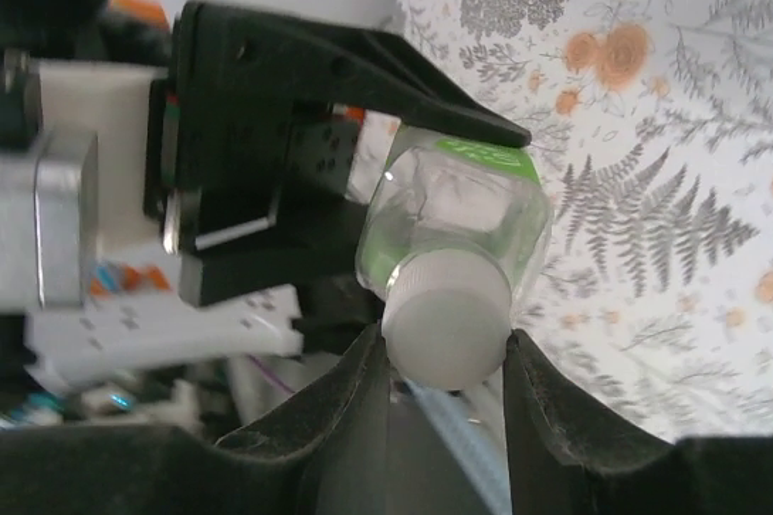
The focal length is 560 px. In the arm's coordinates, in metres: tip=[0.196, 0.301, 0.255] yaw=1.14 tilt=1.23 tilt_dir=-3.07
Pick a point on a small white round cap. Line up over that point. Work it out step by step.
Small white round cap: at (447, 328)
Spot straight below the gripper: (450, 336)
Error right in the picture ≈ 0.012 m
Error up in the picture ≈ 0.002 m
Picture right, in the arm's axes = (cos(yaw), sin(yaw)) = (cos(1.14), sin(1.14)) = (0.418, 0.909)
Picture up, in the arm's axes = (-sin(yaw), cos(yaw)) = (-0.909, 0.418)
Move = error right × picture right + error up × picture up = 0.012 × (0.418, 0.909) + 0.002 × (-0.909, 0.418) = (0.003, 0.012) m
New position = tip + move = (0.196, 0.301) + (0.003, 0.012) = (0.199, 0.313) m
Length of the move = √(0.003² + 0.012²) = 0.012 m
Lined up before moving (within 0.02 m)? 0.012 < 0.02, so yes
